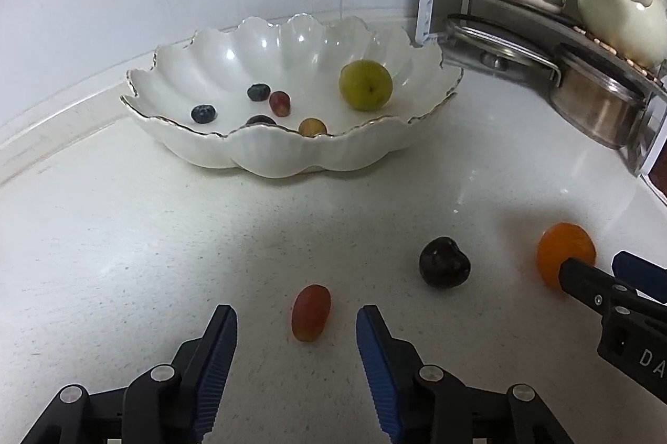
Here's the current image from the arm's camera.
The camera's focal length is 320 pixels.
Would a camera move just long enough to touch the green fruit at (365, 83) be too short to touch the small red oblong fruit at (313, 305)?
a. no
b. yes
a
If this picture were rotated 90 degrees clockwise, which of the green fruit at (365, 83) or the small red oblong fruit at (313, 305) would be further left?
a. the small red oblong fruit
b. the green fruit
a
